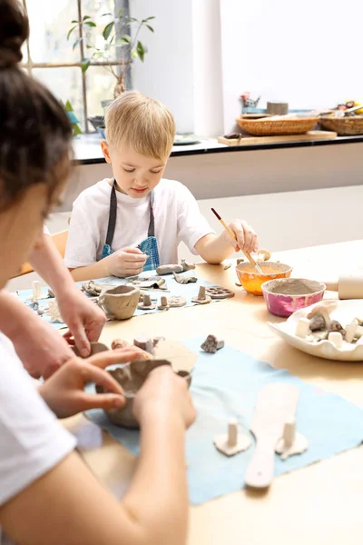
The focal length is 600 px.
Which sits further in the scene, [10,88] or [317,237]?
[317,237]

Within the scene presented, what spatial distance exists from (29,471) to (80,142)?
8.76 ft

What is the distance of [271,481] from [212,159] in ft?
7.68

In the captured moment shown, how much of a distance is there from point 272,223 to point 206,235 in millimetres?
1138

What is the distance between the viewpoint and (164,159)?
5.63 ft

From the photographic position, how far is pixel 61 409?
0.79 metres

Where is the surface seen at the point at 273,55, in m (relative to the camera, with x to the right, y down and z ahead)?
(0.47, -1.10, 3.07)

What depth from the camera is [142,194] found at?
1.81m

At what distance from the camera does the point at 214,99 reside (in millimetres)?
3027

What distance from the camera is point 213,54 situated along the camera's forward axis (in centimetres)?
293

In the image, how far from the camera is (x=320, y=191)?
10.0 feet

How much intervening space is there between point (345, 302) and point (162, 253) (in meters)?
0.89

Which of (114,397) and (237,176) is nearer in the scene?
(114,397)

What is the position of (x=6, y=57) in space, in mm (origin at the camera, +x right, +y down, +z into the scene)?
(-186, -228, 641)

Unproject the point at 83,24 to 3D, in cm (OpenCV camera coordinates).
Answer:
(-50, -124, 303)

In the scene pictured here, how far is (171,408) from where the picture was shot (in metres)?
0.70

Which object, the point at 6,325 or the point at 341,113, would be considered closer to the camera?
the point at 6,325

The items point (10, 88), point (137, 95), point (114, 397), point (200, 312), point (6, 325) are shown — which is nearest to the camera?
point (10, 88)

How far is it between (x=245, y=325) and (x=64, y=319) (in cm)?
36

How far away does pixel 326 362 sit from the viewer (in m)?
1.00

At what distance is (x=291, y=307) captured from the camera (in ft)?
3.99

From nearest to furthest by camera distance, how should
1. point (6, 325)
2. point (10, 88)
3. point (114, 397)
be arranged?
1. point (10, 88)
2. point (114, 397)
3. point (6, 325)

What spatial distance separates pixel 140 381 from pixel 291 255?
3.14 ft
